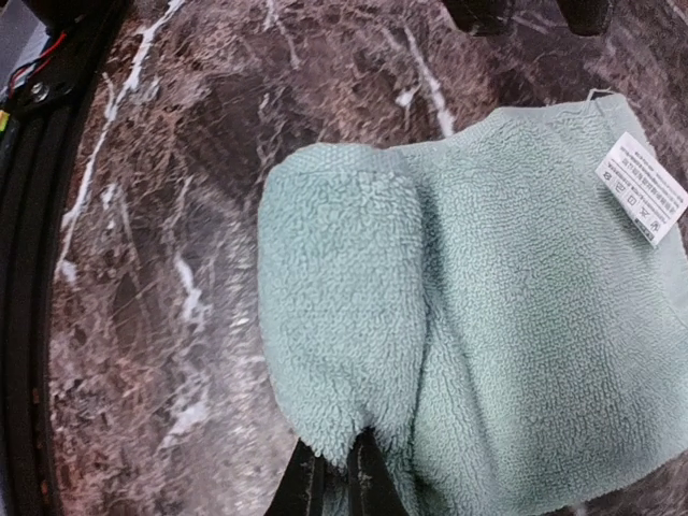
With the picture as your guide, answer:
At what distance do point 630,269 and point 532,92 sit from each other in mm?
91

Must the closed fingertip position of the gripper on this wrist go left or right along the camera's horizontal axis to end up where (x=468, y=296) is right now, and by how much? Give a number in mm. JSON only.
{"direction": "right", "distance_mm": 35}

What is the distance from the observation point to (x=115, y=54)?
0.593ft

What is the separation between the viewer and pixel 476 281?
9.4 cm

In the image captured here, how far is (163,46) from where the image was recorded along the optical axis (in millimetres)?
174

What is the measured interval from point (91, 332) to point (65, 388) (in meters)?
0.033

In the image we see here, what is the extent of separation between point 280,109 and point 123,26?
0.523 feet

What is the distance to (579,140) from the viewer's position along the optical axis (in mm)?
102

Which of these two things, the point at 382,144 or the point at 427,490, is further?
the point at 382,144

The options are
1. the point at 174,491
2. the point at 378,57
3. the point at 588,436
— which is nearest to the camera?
the point at 588,436

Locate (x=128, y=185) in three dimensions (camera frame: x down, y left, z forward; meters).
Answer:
(-0.034, 0.095, 0.151)

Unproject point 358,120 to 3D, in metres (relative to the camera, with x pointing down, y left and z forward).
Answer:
(-0.056, -0.010, 0.142)

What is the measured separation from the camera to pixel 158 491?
115 millimetres

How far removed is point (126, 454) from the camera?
12.1cm

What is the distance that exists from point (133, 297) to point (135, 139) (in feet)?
0.260

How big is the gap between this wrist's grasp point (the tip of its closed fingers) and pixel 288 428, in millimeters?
29

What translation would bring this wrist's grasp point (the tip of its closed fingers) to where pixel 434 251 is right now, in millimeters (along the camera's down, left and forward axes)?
(-54, -27, 4)

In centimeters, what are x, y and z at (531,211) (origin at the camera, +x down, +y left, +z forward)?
(-1.4, -5.8, 9.7)

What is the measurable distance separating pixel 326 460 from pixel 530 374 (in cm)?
5.8

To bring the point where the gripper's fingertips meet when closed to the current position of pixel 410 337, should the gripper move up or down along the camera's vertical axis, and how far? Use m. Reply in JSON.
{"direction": "up", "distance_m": 0.034}

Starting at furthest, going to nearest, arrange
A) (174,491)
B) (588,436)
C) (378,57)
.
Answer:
(378,57) > (174,491) > (588,436)

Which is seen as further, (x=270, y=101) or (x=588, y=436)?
(x=270, y=101)

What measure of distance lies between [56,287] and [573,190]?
0.218 metres

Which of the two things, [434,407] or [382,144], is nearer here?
[434,407]

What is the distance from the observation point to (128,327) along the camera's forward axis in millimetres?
134

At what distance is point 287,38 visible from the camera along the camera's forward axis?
0.160 m

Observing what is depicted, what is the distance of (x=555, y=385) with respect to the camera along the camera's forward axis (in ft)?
0.275
